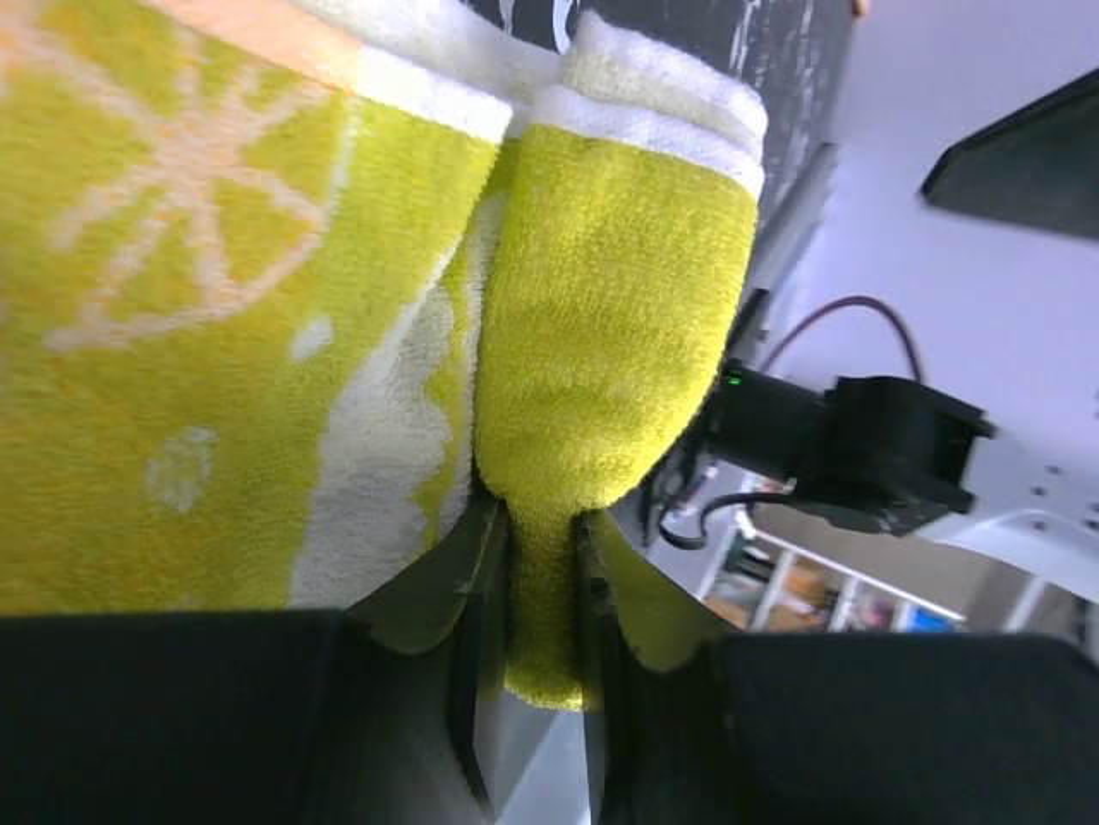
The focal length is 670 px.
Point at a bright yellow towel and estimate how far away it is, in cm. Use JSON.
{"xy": [631, 201], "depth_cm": 12.2}
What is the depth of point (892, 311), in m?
0.658
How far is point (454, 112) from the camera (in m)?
0.111
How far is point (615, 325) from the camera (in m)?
0.124
